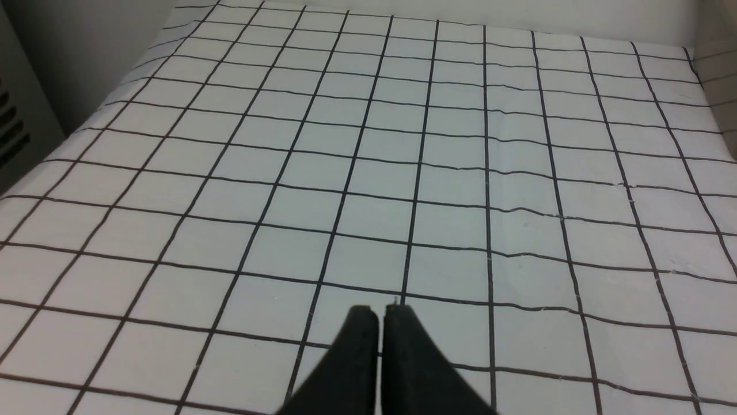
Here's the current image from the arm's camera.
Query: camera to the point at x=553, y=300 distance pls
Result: Roughly 0.287 metres from the viewpoint.
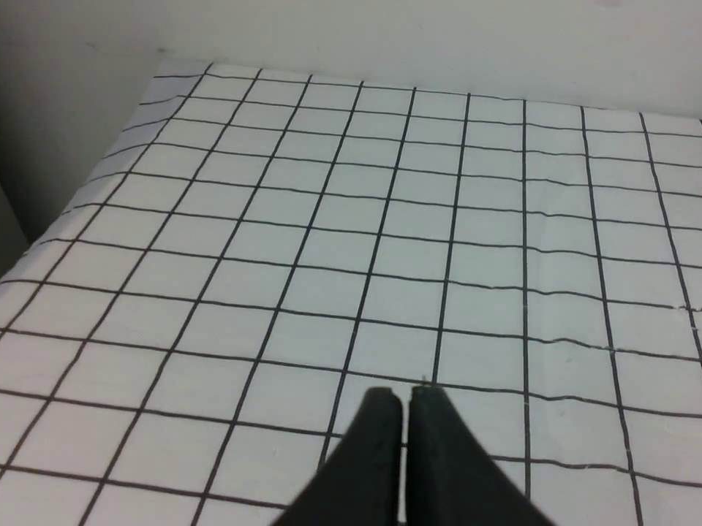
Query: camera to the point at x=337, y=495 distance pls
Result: Roughly 0.080 metres from the viewpoint.
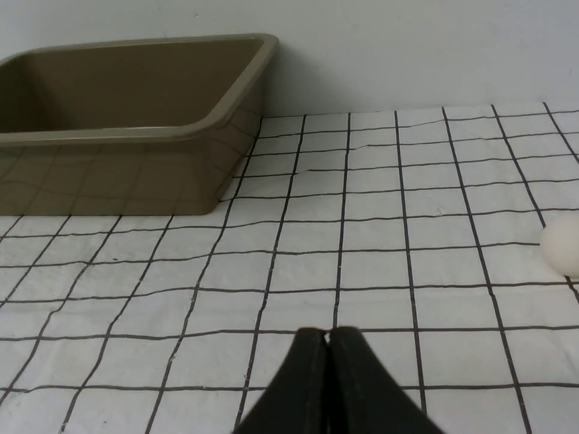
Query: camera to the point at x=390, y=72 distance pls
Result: Roughly 0.565 metres from the viewpoint.
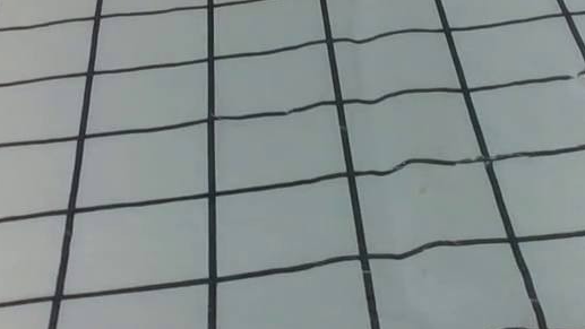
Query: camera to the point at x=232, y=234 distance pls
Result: Roughly 0.329 metres from the viewpoint.
